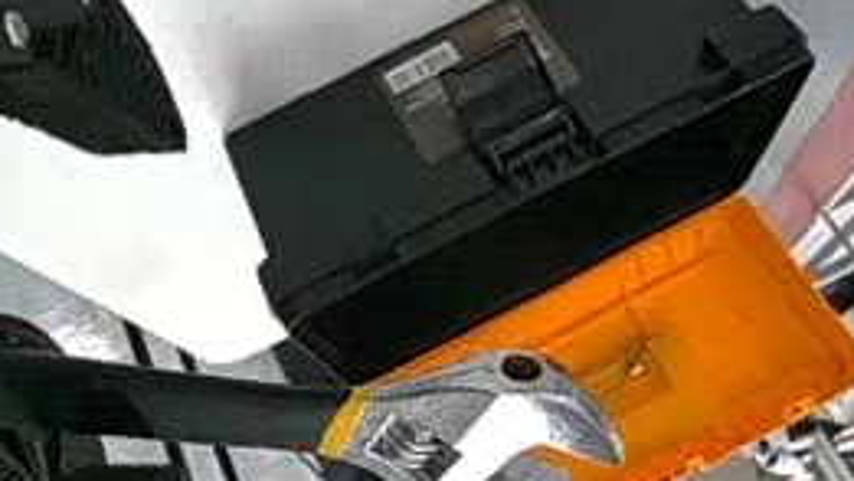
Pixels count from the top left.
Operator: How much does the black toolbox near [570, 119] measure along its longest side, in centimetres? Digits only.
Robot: 34
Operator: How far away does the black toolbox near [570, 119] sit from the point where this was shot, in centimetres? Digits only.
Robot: 41
